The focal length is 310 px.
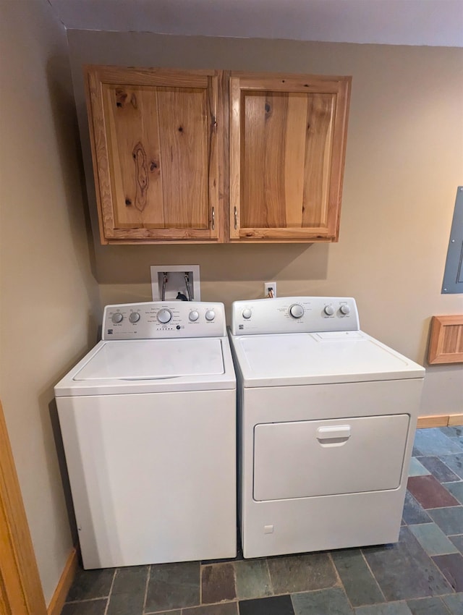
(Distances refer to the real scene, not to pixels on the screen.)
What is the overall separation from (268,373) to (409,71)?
177 centimetres

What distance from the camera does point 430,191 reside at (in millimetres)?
1835

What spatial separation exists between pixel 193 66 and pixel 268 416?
167 cm

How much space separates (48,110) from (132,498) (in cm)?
160

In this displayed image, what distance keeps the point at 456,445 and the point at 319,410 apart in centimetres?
155

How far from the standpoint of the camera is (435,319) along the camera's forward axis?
2023 mm

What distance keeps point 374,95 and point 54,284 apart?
1.85 m

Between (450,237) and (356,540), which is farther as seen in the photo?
(450,237)

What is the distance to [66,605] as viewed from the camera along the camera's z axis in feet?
3.97

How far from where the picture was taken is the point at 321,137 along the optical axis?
140 cm

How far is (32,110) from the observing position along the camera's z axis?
116 centimetres

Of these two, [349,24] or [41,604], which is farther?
[349,24]

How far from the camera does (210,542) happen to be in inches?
52.1

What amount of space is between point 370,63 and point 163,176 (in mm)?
1263

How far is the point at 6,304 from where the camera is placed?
3.13 feet

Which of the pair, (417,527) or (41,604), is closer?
(41,604)

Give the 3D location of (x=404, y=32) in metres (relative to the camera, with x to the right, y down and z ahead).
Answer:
(0.84, -1.34, 1.53)

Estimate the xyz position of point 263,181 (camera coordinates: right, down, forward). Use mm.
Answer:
(147, -576, 1428)

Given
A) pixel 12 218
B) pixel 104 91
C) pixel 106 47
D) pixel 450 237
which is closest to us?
pixel 12 218

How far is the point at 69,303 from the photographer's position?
55.6 inches

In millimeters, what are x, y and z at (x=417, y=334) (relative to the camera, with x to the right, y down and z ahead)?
(1229, 179, 2066)

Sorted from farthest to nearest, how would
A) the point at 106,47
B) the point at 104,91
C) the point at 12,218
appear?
the point at 106,47, the point at 104,91, the point at 12,218

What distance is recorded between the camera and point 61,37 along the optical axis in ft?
4.66
